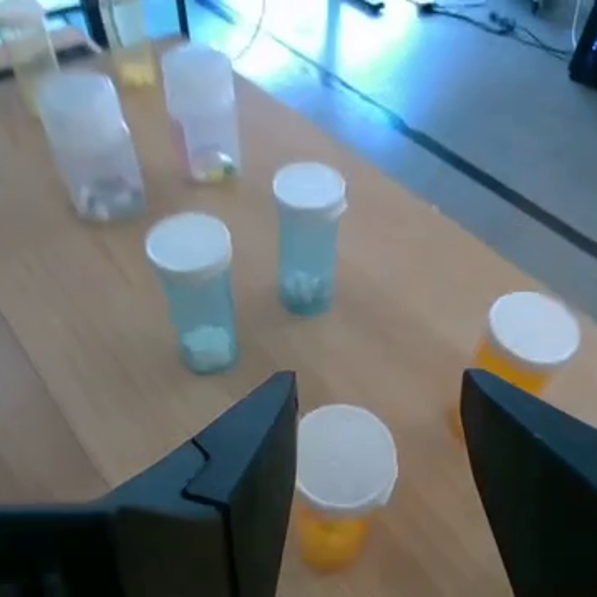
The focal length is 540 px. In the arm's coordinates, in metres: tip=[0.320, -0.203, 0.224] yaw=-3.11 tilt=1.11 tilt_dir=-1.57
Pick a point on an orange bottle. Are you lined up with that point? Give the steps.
Orange bottle: at (340, 481)
Where the gripper would land if lowered straight down: (376, 448)
Offset right in the picture ~ -0.009 m
Offset up in the picture ~ -0.008 m
Picture right, in the arm's axes = (cos(yaw), sin(yaw)) = (cos(-3.11), sin(-3.11)) = (-1.000, -0.032)
Picture up, in the arm's axes = (-sin(yaw), cos(yaw)) = (0.032, -1.000)
Move = offset right * picture right + offset up * picture up = -0.009 * (-1.000, -0.032) + (-0.008) * (0.032, -1.000) = (0.009, 0.008) m
New position = tip + move = (0.320, -0.203) + (0.009, 0.008) = (0.329, -0.195) m
Length of the move = sqrt(0.009**2 + 0.008**2) = 0.012 m
Lined up (within 0.02 m)? 0.012 < 0.02, so yes
